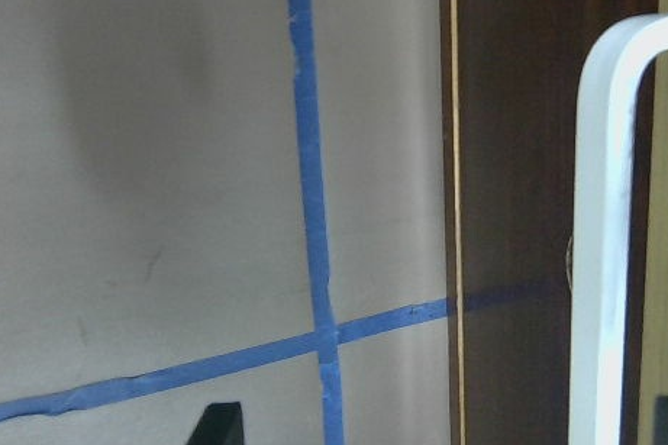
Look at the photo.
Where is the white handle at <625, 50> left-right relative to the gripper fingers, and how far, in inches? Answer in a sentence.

In the left-right direction, the white handle at <625, 50> is displaced from the claw by 1.6 in to the right.

